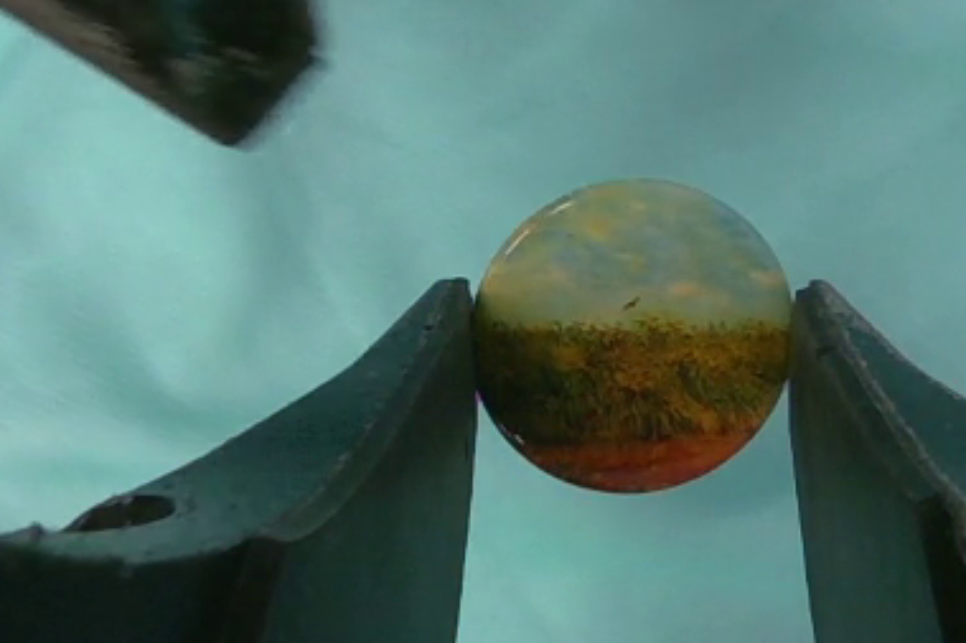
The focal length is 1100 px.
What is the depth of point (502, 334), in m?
0.14
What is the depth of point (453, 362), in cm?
12.2
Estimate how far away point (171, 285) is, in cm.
20.1
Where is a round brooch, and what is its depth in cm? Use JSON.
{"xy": [631, 329], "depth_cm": 13.7}
